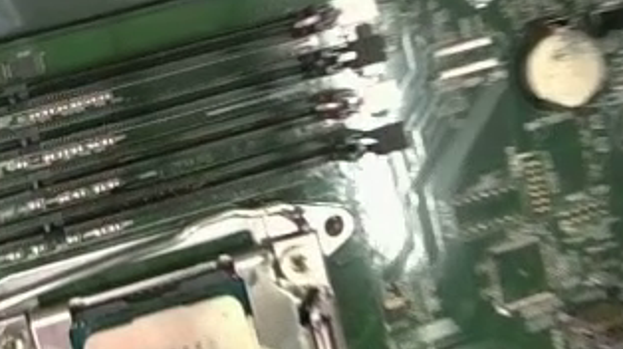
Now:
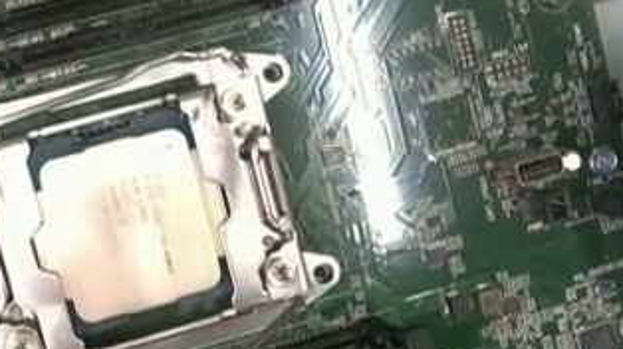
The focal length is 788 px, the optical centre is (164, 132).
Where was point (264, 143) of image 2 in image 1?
[326, 306]
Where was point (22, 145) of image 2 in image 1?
[64, 314]
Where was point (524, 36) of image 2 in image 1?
[603, 177]
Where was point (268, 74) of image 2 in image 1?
[329, 227]
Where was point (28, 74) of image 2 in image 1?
[69, 233]
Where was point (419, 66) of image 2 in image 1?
[490, 212]
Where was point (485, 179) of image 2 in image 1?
[559, 332]
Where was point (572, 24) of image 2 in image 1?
out of view
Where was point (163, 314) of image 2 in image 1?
out of view
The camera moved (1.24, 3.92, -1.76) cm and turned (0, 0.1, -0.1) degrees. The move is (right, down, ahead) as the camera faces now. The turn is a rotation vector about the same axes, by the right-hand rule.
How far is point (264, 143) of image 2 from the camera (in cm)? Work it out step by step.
In image 1: (326, 306)
Lens distortion: small
Without the rotation = (326, 306) rotated by (0, -0.1, 0.1) degrees = (324, 306)
Disparity in y = 306 - 143 = 163 px
Pixels from centre = 306 - 132 = 174 px
Depth = (focal length * move down - pixels from centre * move ahead) / disparity = (788 * 3.92 - 174 * (-1.76)) / 163 = (3088.96 - (-306.24)) / 163 = 3395.2 / 163 = 20.8 cm
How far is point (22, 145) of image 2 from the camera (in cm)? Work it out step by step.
In image 1: (64, 314)
Lens distortion: small
Without the rotation = (64, 314) rotated by (0, -0.1, 0.1) degrees = (62, 314)
Disparity in y = 314 - 145 = 169 px
Pixels from centre = 314 - 132 = 182 px
Depth = (focal length * move down - pixels from centre * move ahead) / disparity = (788 * 3.92 - 182 * (-1.76)) / 169 = (3088.96 - (-320.32)) / 169 = 3409.28 / 169 = 20.2 cm
